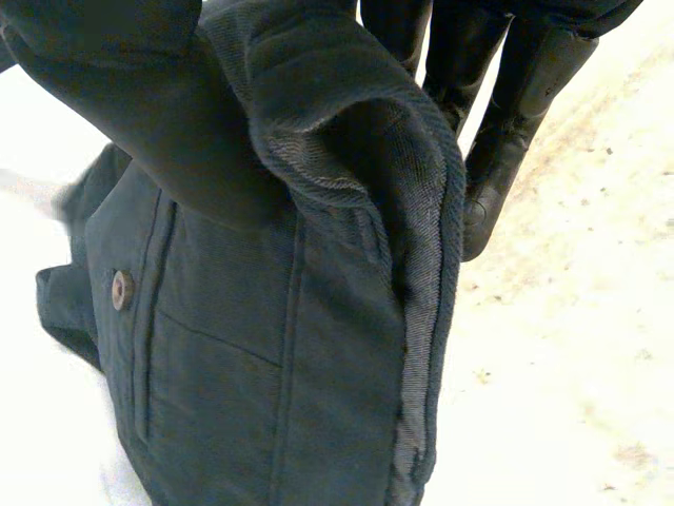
Would you say pixel (95, 434) is behind pixel (79, 210), depth-wise, from the camera's view? Answer: no
how far away is pixel (40, 314) from pixel (79, 210)
Answer in a sentence. Answer: My estimate is 148 mm.
Depth reading at pixel (492, 239)? Answer in a sentence. Answer: It's 661 mm away.
What is the distance between pixel (87, 410) and pixel (95, 434), measured point to point? Tell me briefly. Answer: Around 24 mm.
